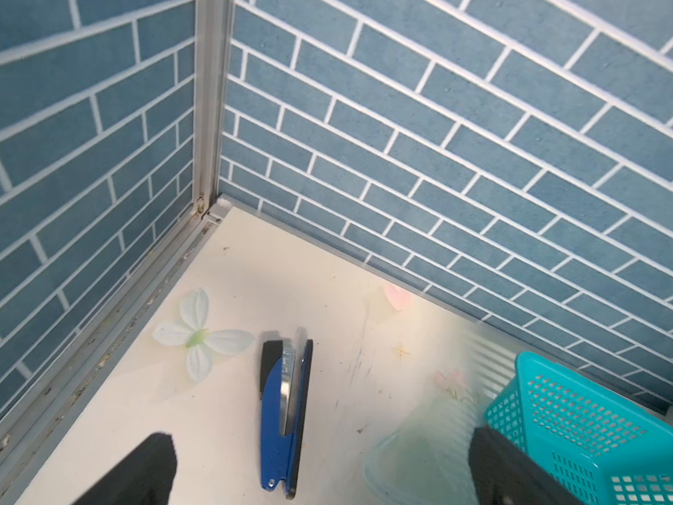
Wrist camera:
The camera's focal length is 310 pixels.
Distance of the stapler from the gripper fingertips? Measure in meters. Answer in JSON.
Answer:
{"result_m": 0.271}
